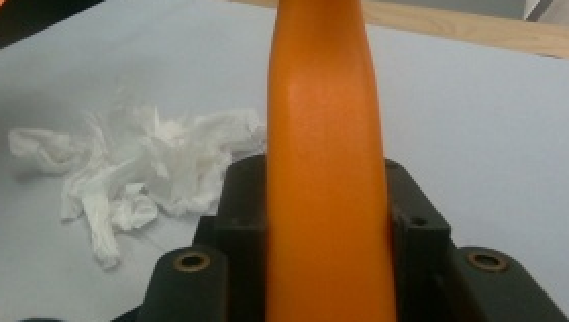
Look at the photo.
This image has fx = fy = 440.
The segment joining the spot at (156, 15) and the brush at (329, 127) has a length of 20 in.
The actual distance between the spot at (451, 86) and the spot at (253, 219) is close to 12 in.
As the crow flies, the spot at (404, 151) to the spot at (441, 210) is 2 in.
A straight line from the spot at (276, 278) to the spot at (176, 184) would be 8 in long.
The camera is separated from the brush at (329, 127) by 3 in.
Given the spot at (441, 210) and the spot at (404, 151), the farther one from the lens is the spot at (404, 151).
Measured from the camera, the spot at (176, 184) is 11 in away.
